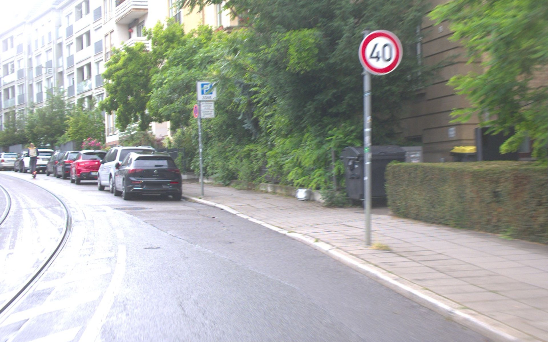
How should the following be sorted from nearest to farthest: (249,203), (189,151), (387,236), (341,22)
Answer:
(387,236)
(341,22)
(249,203)
(189,151)

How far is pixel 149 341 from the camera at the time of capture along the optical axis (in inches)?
327

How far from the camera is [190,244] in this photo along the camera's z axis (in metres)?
17.2

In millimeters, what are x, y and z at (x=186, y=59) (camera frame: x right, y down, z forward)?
(-3437, -4332, 39268)

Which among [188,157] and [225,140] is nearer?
[225,140]

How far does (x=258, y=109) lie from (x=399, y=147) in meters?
6.16

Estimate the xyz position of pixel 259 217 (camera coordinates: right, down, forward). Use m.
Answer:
(-0.30, 1.19, 23.24)

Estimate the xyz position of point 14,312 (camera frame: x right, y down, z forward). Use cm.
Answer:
(-262, 146, 992)

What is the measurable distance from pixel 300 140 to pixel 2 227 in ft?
30.8

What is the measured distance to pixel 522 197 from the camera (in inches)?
527

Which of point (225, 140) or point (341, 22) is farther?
point (225, 140)

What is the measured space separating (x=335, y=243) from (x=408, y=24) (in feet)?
33.2

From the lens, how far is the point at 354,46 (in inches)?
897

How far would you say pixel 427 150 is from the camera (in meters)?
27.7

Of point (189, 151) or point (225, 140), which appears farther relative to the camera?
point (189, 151)

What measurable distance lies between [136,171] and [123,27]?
139ft

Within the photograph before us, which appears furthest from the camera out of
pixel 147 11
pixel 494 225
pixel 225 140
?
pixel 147 11

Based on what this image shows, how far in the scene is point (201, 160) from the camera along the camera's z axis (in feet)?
141

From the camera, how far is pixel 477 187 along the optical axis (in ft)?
48.8

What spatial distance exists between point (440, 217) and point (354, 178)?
661 centimetres

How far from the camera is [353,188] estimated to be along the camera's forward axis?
2328cm

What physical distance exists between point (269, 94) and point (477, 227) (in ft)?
51.4

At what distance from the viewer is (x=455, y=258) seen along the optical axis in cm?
1303
